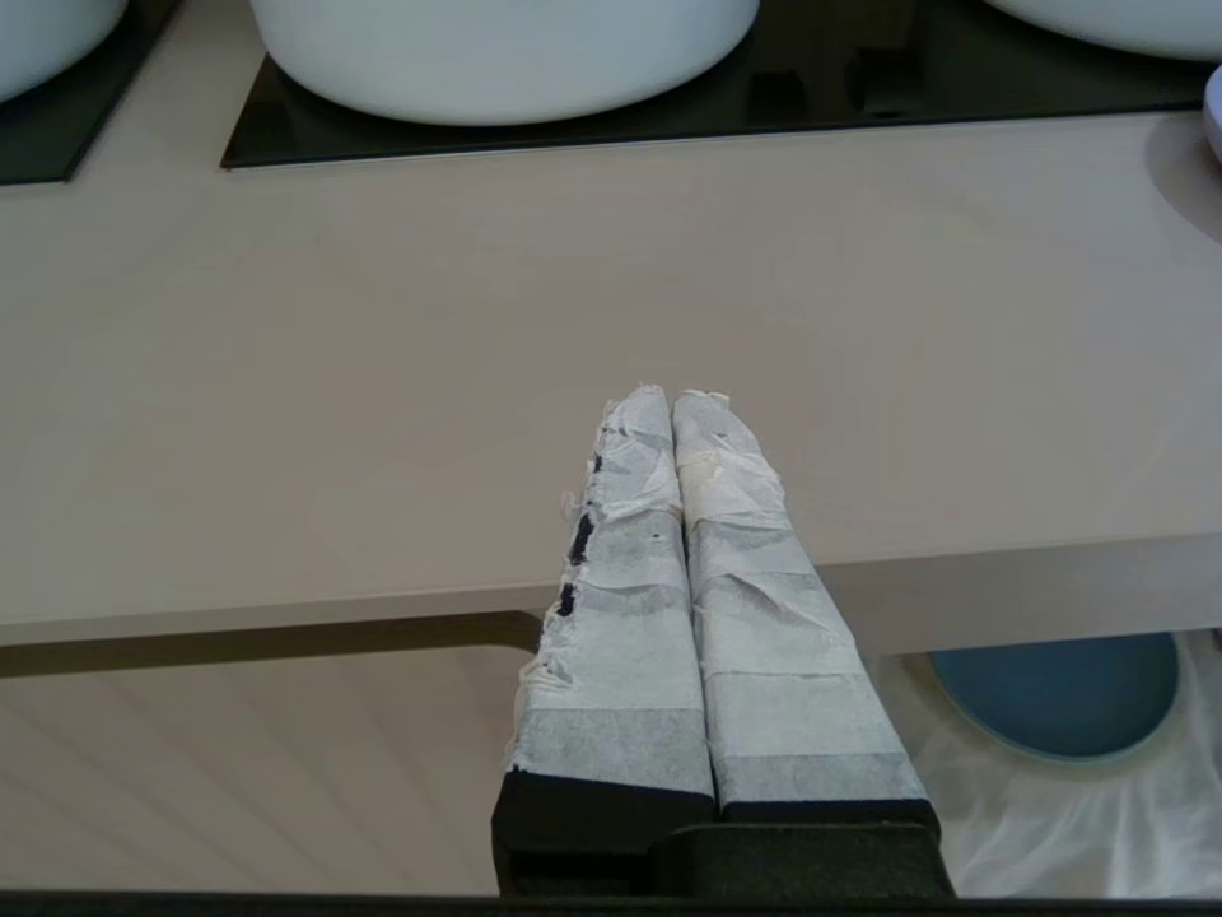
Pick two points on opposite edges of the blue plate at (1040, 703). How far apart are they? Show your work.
True size ≈ 16.5 cm
Opposite edges: (960, 710), (1176, 693)
Size in the image = √((1176 − 960)² + (710 − 693)²) = 217 px
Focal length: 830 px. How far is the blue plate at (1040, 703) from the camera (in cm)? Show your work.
Distance = focal length × true size / size in the image = 830 × 16.5 / 217 = 63.1 cm
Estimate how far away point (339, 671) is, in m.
0.291
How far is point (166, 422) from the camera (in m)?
0.321
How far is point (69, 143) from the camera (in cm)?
44.1
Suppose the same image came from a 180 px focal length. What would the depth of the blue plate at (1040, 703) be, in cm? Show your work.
Distance = focal length × true size / size in the image = 180 × 16.5 / 217 = 13.7 cm
